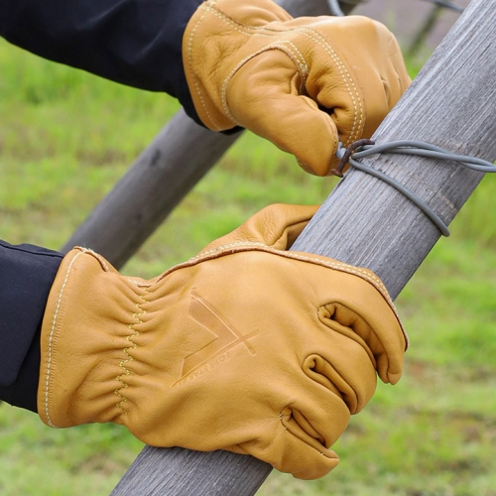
Q1. How far does the camera sit from the glove cuff near (x=87, y=341)?
A1. 22.5 inches

Q2. i need the depth for the tan leather glove near (x=222, y=345)
A2. 21.7 inches

Q3. depth of the logo mark on glove back
A3. 21.8 inches

Q4. Is the seam stitching near (x=128, y=354) less than 10 inches out from the lens? True or false?
A4. false

Q5. How far apart are the seam stitching near (x=128, y=354) and the tan leather glove near (x=222, y=345) in real space, point to point?
A5. 2.4 inches

Q6. Find the distance between the point at (x=251, y=51) and the camera.
A6. 27.7 inches

Q7. what depth is the point at (x=187, y=337) at
A7. 22.1 inches

Q8. What depth does the camera see the point at (x=128, y=361) at?
A8. 22.8 inches

